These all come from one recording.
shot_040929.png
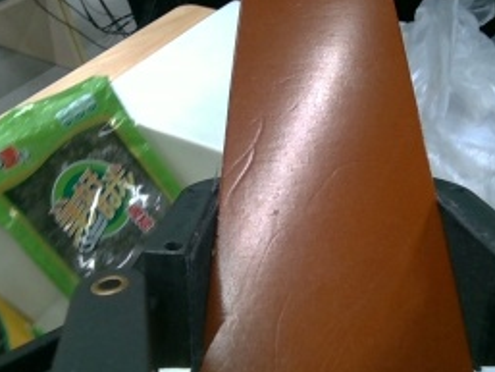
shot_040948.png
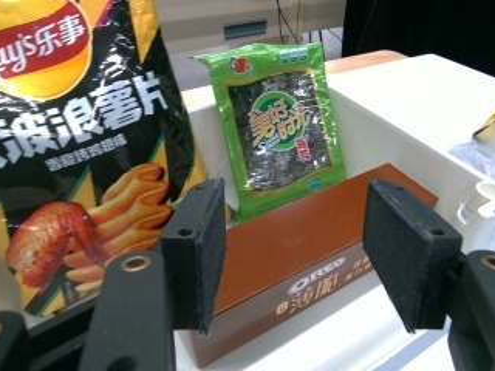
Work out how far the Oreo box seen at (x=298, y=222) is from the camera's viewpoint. 21.0 centimetres
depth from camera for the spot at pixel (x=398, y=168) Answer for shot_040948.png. 24.9 centimetres
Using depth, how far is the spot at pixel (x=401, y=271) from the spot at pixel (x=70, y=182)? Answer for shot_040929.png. 23.2 centimetres
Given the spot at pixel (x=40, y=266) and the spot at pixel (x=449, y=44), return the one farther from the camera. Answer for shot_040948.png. the spot at pixel (x=449, y=44)
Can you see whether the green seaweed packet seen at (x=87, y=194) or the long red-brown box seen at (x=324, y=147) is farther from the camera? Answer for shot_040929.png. the green seaweed packet
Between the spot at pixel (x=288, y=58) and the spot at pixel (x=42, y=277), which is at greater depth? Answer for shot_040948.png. the spot at pixel (x=288, y=58)
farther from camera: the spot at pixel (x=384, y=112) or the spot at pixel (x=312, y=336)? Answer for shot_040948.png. the spot at pixel (x=384, y=112)
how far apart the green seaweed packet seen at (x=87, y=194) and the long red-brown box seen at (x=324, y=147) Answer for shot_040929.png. 21.1 centimetres
